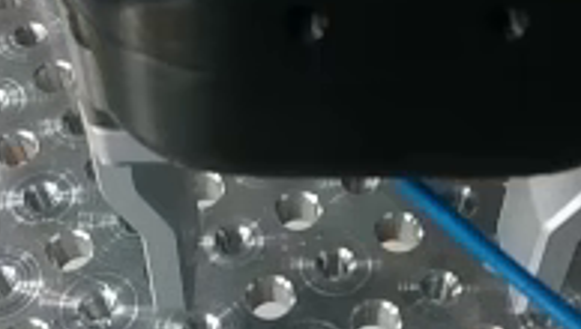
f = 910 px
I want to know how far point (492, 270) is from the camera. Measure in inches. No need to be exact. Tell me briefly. Point (492, 270) appears at a camera distance of 7 inches.
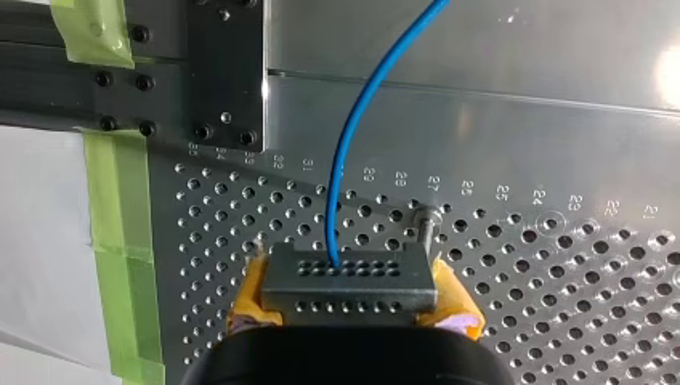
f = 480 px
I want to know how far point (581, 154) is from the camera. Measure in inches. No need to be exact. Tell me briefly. Point (581, 154) appears at a camera distance of 11 inches.
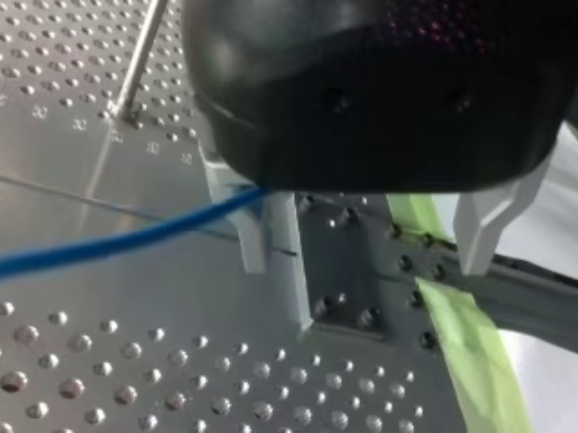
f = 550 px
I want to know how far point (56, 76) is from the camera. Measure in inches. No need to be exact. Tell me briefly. Point (56, 76) appears at a camera distance of 13 inches.
